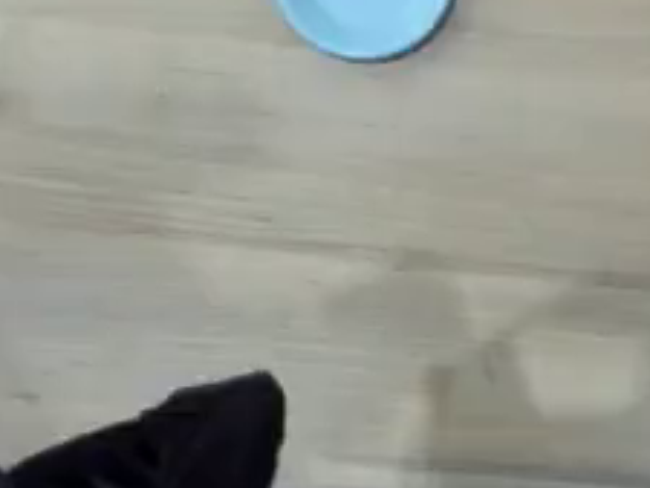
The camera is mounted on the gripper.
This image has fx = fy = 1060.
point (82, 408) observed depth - 0.484 metres
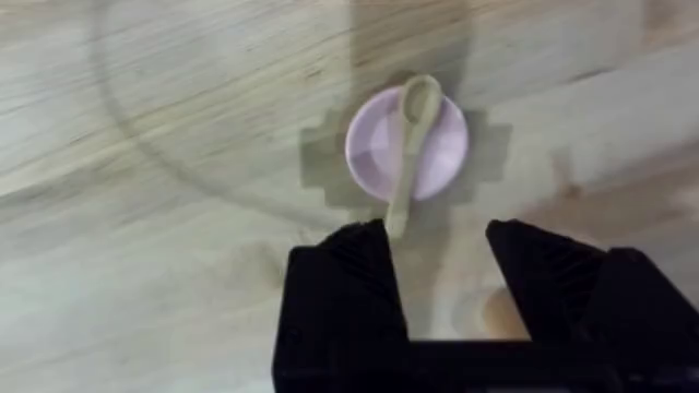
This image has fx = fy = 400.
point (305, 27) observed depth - 0.229 metres
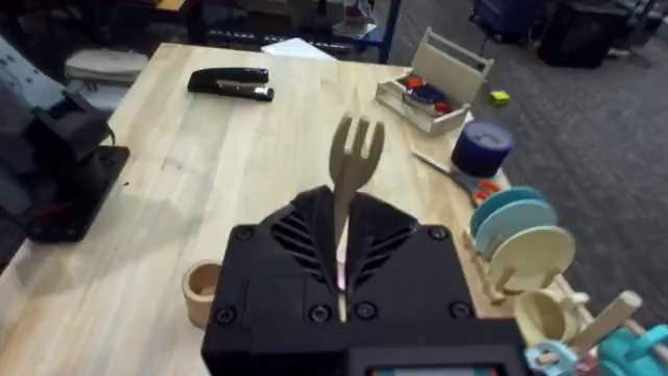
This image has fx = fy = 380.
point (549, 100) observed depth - 2.840 metres
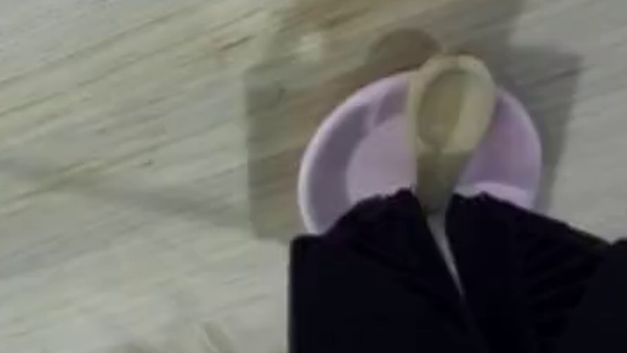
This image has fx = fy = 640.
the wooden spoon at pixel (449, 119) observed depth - 0.200 metres
